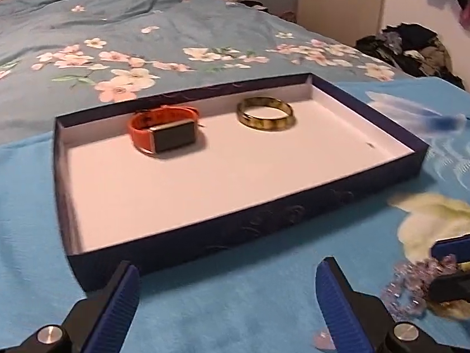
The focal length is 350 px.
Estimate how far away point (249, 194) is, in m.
0.260
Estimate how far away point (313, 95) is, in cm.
40.8
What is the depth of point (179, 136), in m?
0.300
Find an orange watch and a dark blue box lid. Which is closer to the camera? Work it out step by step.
Orange watch: pixel (165, 136), depth ~ 29.3 cm
Dark blue box lid: pixel (251, 217), depth ~ 20.7 cm
Comparison: 20.7 < 29.3
Closer: dark blue box lid
